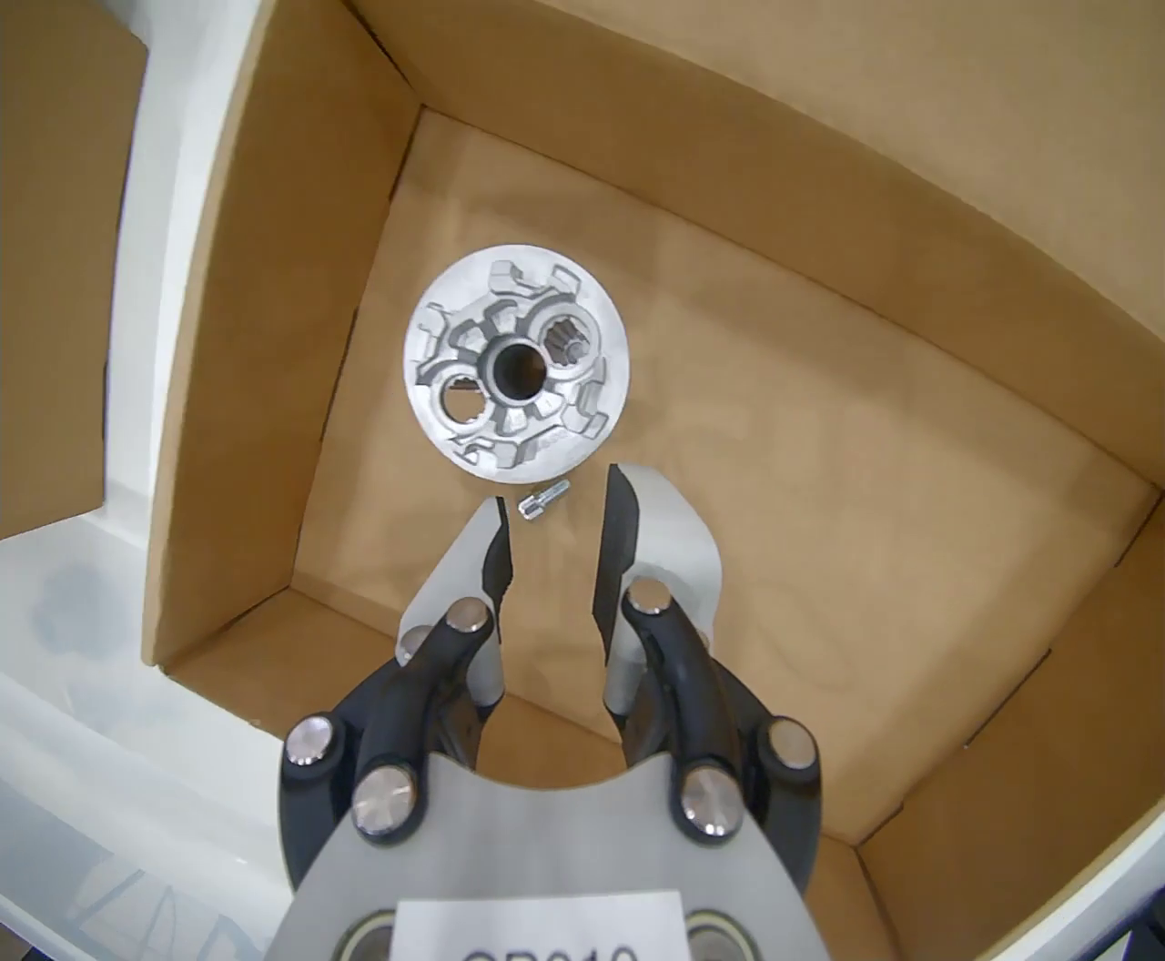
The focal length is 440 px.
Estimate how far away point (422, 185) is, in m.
0.154
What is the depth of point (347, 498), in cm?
18.6
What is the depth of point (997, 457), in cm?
15.1
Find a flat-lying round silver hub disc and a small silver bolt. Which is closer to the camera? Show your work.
Flat-lying round silver hub disc: at (517, 362), depth ≈ 10.9 cm
Small silver bolt: at (541, 501), depth ≈ 17.0 cm
Depths: 10.9 < 17.0
Closer: flat-lying round silver hub disc
